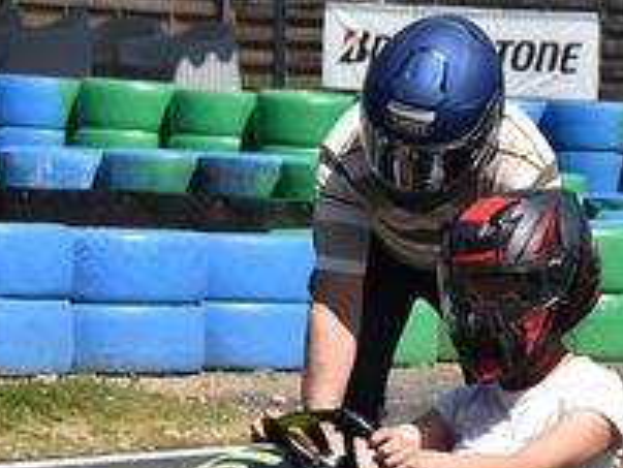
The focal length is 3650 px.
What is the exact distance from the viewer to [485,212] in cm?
691

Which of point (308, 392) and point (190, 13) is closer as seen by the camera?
point (308, 392)

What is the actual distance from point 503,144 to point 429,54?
34 centimetres

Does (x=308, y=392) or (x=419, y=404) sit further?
(x=419, y=404)

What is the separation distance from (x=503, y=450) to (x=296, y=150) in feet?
45.9

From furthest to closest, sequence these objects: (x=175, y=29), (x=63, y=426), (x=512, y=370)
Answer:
(x=175, y=29), (x=63, y=426), (x=512, y=370)

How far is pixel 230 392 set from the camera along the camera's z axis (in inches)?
543

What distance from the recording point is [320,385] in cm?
773

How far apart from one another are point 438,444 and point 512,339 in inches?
12.1

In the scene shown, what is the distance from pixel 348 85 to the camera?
25.0 metres

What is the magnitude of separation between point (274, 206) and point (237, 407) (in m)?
3.18

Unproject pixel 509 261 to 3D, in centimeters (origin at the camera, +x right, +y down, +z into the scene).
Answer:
(37, 5, 682)

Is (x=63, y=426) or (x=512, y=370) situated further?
(x=63, y=426)

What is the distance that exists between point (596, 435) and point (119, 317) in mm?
7262

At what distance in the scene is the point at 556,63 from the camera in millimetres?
24723

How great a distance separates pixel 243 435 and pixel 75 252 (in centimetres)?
172

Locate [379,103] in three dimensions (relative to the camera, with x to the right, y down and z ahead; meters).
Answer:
(0.14, -0.26, 7.43)

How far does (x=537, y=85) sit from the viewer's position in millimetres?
24729

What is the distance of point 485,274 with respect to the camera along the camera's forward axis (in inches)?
269

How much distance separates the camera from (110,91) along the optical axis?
21824 millimetres

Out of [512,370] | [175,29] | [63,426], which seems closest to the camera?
[512,370]

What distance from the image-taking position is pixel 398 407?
1346 cm

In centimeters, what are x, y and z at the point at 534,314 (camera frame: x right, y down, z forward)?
(42, 15, 688)
